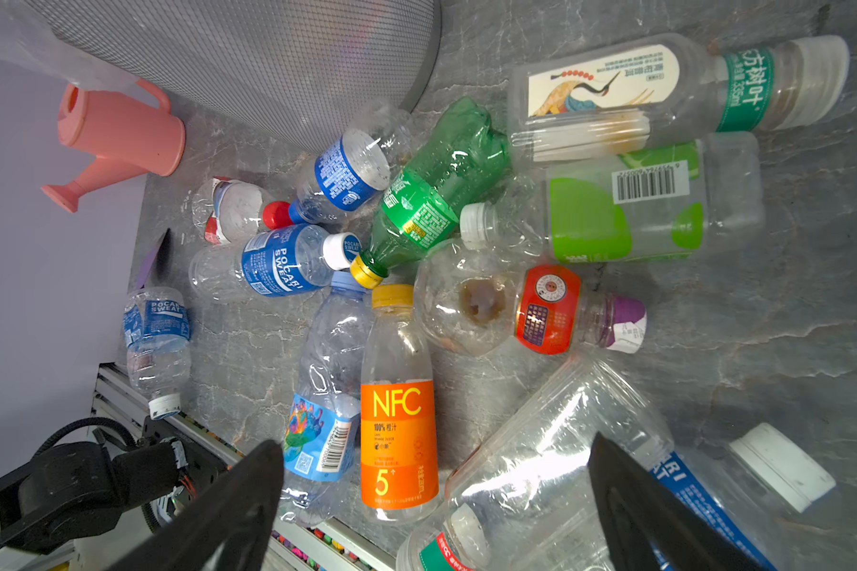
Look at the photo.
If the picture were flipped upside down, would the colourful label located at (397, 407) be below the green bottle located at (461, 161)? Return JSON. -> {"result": "no"}
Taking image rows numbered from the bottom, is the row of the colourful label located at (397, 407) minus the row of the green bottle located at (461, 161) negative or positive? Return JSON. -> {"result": "negative"}
